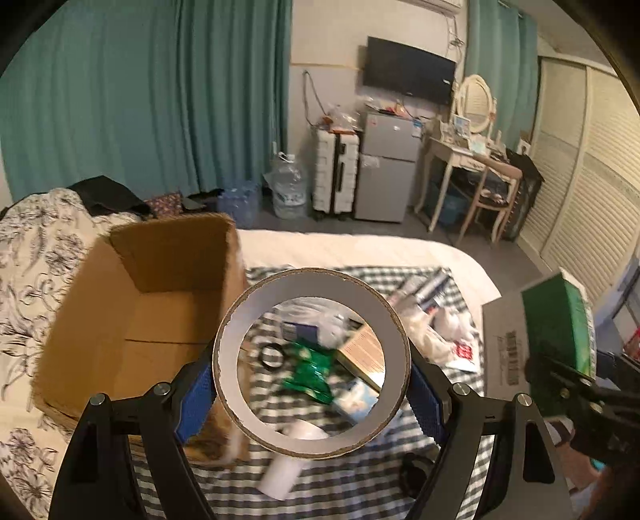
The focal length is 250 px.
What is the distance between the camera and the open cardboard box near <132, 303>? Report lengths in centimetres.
33.9 centimetres, roughly.
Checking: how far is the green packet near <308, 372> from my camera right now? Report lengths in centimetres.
About 28.1 centimetres from the camera.
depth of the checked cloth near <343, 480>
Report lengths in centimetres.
The camera is 19.8 centimetres from the checked cloth near <343, 480>.
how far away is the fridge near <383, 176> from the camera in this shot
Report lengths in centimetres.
151.1 centimetres or so.
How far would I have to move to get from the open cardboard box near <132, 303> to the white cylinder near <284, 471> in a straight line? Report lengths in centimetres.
Looks like 34.8 centimetres.
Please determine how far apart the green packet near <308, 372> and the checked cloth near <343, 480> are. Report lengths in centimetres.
~14.2 centimetres
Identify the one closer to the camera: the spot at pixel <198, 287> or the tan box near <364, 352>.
The tan box near <364, 352> is nearer the lens.
